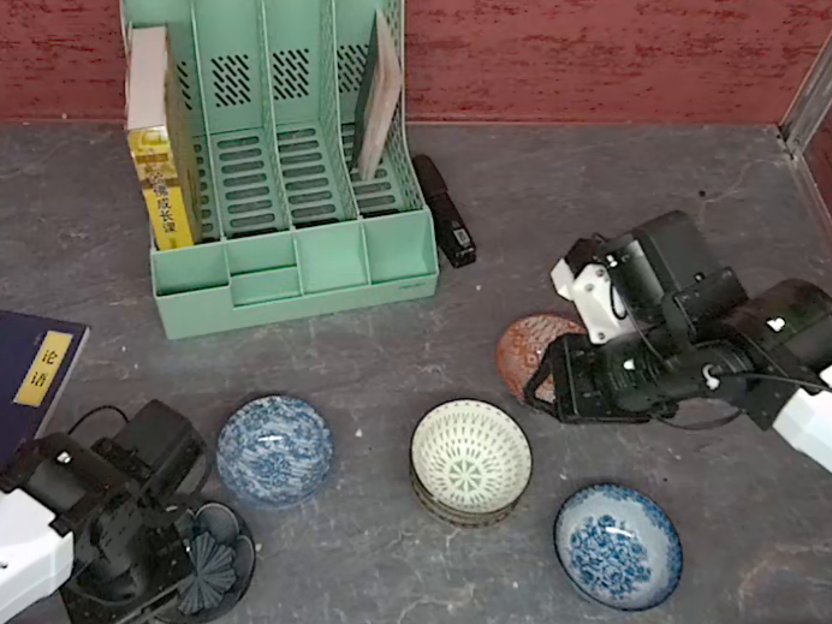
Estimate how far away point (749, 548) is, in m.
0.872
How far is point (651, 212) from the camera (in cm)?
114.5
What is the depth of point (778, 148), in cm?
123.0
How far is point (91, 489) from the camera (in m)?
0.569
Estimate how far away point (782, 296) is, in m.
0.537
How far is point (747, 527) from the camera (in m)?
0.886
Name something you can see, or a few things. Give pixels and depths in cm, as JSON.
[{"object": "green triangle pattern bowl", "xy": [470, 455], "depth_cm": 88.4}, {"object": "dark flower pattern bowl", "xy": [218, 541], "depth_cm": 84.4}, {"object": "pink striped bowl", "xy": [495, 516], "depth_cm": 81.7}, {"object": "yellow white book", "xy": [147, 49], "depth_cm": 93.3}, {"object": "thin pink booklet", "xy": [388, 69], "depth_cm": 104.0}, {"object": "green plastic file organizer", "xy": [268, 61], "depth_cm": 115.4}]
